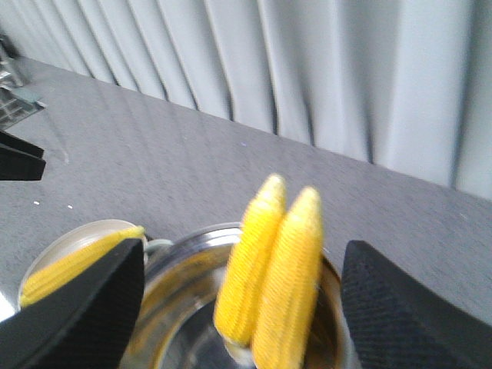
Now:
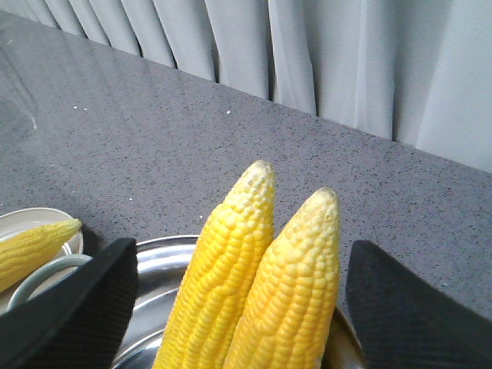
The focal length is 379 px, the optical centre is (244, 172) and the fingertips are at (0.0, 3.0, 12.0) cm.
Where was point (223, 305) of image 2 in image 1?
[260, 256]
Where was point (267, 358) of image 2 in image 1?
[289, 280]
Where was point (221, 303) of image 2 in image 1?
[259, 254]
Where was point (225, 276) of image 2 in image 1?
[261, 238]
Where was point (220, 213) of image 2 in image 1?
[255, 203]
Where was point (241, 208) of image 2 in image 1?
[267, 200]
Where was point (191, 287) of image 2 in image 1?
[241, 247]
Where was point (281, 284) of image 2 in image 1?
[293, 237]
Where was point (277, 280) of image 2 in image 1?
[290, 235]
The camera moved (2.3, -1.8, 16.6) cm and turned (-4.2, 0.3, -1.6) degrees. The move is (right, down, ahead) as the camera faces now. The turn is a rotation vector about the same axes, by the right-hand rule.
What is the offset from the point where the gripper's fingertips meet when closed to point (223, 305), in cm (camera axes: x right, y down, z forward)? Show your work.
Match in image 1: (260, 256)
Lens distortion: small
With the camera's turn undone = (260, 256) rotated by (4.2, -0.3, 1.6) degrees = (256, 228)
Parallax in y = 228 − 305 = -77 px
Pixels from centre = 228 − 172 = 56 px
Depth = (focal length × move down − pixels from centre × move ahead) / parallax = (379 × (-1.8) − 56 × 16.6) / (-77) = (-682.2 − 929.6) / (-77) = -1611.8 / (-77) = 20.9 cm
Right of the camera = (x − centre x) × depth / focal length = (223 − 244) × 20.9 / 379 = -1.2 cm
Down from the camera = (y − centre y) × depth / focal length = (305 − 172) × 20.9 / 379 = 7.3 cm
Offset = (right, down, depth) − fingertips = (-1.2, 7.3, 20.9) − (0.0, 3.0, 12.0) = (-1.2, 4.3, 8.9) cm
Would the fingertips close on that exact spot? no
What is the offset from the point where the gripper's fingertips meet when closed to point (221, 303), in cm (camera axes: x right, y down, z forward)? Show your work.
Match in image 1: (259, 254)
Lens distortion: small
With the camera's turn undone = (259, 254) rotated by (4.2, -0.3, 1.6) degrees = (255, 226)
Parallax in y = 226 − 303 = -77 px
Pixels from centre = 226 − 172 = 54 px
Depth = (focal length × move down − pixels from centre × move ahead) / parallax = (379 × (-1.8) − 54 × 16.6) / (-77) = (-682.2 − 896.4) / (-77) = -1578.6 / (-77) = 20.5 cm
Right of the camera = (x − centre x) × depth / focal length = (221 − 244) × 20.5 / 379 = -1.2 cm
Down from the camera = (y − centre y) × depth / focal length = (303 − 172) × 20.5 / 379 = 7.1 cm
Offset = (right, down, depth) − fingertips = (-1.2, 7.1, 20.5) − (0.0, 3.0, 12.0) = (-1.2, 4.1, 8.5) cm
Would the fingertips close on that exact spot? no
